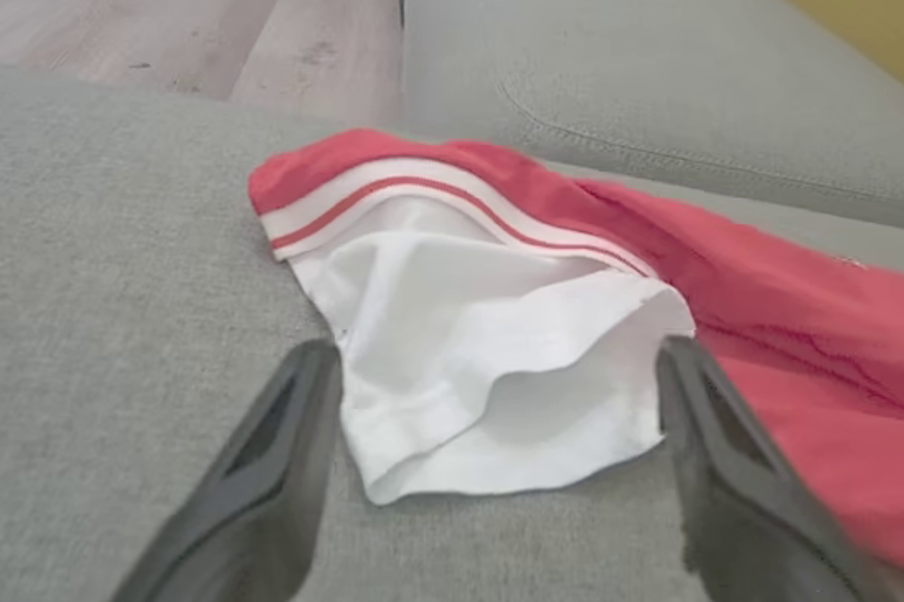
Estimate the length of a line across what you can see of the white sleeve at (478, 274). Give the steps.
Physical size ≈ 11.3 cm
Edge pixels: (433, 156), (560, 487)
Size in the image = √((560 - 433)² + (487 - 156)²) = 355 px
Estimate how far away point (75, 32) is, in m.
1.330
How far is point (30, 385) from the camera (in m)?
0.209
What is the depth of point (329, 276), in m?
0.258
